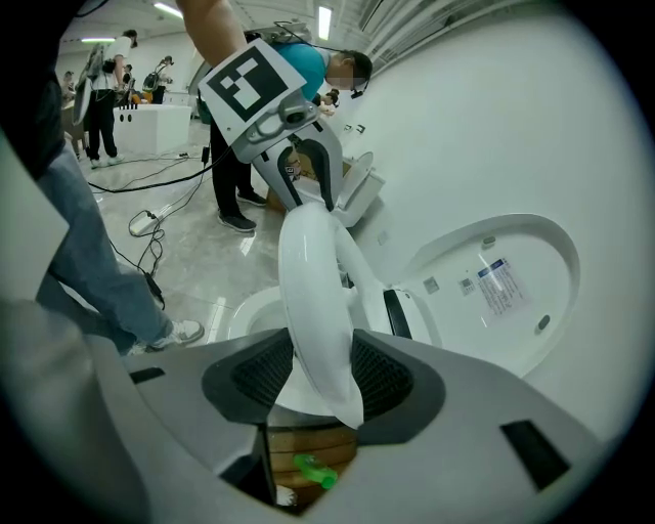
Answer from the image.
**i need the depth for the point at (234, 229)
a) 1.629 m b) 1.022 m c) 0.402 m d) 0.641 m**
b

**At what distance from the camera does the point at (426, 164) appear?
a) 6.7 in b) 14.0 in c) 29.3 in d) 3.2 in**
c

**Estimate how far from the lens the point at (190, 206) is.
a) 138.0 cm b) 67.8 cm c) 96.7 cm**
c

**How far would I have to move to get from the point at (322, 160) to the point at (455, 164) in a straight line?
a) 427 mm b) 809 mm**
b

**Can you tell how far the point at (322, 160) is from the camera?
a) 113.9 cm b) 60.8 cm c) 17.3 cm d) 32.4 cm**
c

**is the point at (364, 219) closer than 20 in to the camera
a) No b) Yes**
a

